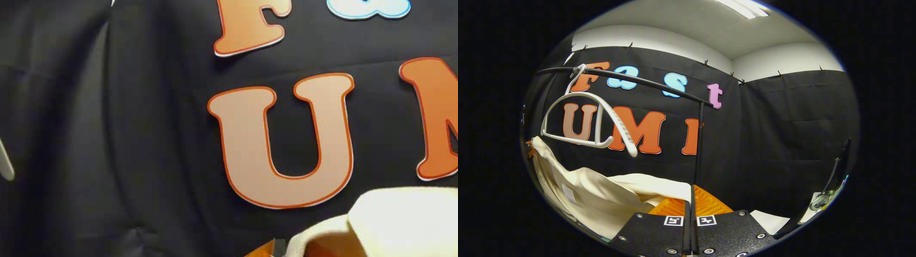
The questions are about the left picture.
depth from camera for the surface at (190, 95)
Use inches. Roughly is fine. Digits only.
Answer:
26
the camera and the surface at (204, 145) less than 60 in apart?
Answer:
Yes.
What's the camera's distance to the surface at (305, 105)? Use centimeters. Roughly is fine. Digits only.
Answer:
56
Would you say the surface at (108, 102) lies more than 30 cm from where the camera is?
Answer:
Yes.
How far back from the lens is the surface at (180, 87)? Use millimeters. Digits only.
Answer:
684
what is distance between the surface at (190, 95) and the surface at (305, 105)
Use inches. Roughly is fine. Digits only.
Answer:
11
